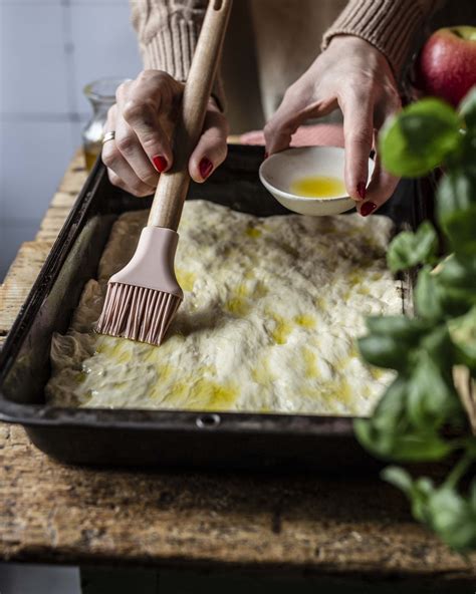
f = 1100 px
The true width of the pink silicone brush head is 5.2 cm.
Taking its longest dimension, the glass jar measures about 8.8 cm.
Edge to edge, the green basil leaf at (419,137) spans 4.4 cm.
The maximum extent of the white ceramic bowl is roughly 8.8 cm.
The longest visible dimension of the pink silicone brush head is 8.0 cm.
